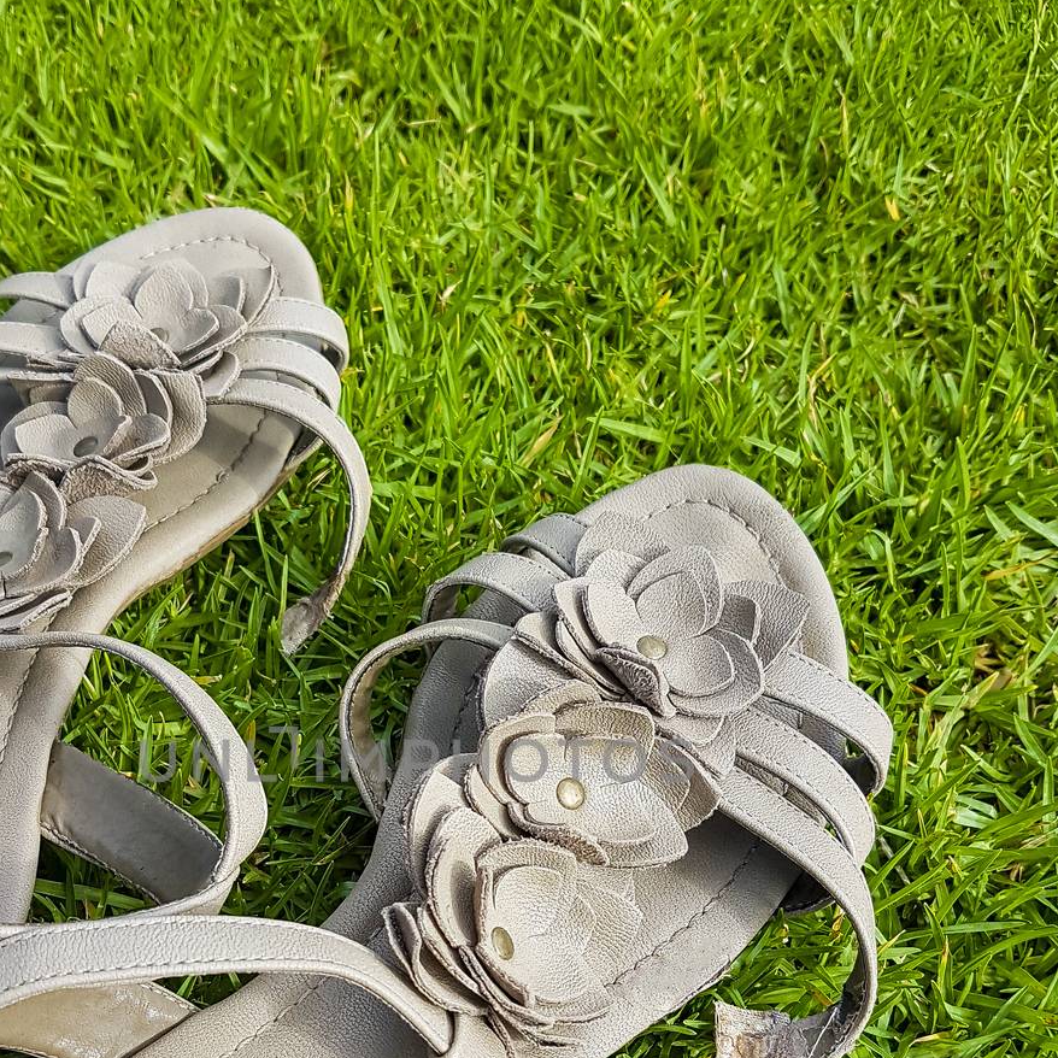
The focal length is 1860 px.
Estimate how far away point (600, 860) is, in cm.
35.9
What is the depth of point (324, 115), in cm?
51.3
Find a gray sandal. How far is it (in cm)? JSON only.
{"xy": [386, 1039], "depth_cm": 36.1}
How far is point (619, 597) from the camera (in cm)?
37.7
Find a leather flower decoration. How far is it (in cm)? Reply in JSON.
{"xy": [658, 635], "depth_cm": 37.6}
